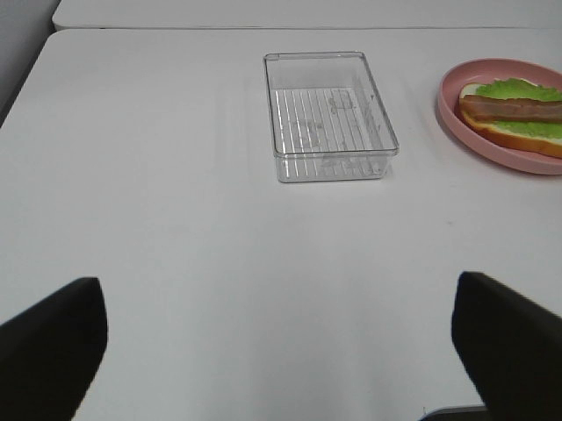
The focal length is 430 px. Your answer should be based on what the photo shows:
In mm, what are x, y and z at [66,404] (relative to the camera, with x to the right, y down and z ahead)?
(-49, 49, 100)

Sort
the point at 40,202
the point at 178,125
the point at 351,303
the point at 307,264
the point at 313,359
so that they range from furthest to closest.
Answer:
the point at 178,125
the point at 40,202
the point at 307,264
the point at 351,303
the point at 313,359

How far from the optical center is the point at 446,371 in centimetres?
35.3

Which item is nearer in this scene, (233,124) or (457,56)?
(233,124)

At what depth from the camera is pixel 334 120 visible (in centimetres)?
55.5

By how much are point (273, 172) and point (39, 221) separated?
245 mm

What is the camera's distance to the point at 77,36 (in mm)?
662

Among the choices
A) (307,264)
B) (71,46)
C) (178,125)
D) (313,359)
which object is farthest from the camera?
(71,46)

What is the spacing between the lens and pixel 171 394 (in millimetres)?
335

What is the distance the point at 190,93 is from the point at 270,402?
399mm

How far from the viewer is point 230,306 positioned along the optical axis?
15.06 inches

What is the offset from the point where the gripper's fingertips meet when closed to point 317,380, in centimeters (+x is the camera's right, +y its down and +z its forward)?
(3.0, 11.7, 22.3)

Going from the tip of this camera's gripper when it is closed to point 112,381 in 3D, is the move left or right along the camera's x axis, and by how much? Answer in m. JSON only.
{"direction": "left", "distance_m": 0.129}

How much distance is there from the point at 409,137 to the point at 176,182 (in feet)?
0.94

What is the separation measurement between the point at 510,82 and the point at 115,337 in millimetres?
549

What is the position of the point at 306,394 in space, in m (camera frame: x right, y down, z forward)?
(0.021, 0.157, 0.337)

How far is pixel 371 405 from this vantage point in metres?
0.33

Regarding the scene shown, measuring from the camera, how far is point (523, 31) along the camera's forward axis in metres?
0.71

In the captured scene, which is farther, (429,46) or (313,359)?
(429,46)

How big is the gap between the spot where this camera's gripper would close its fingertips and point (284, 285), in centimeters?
28.2

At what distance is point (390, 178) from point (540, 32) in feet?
1.45

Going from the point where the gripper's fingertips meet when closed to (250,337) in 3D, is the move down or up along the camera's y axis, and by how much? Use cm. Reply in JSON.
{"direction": "down", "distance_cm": 9.1}

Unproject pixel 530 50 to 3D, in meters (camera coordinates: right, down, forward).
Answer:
(0.386, -0.217, 0.671)

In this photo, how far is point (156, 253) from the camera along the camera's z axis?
16.39 inches

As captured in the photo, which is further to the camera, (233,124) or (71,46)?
(71,46)

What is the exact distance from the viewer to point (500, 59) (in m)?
0.60

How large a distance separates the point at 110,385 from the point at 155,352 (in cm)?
4.0
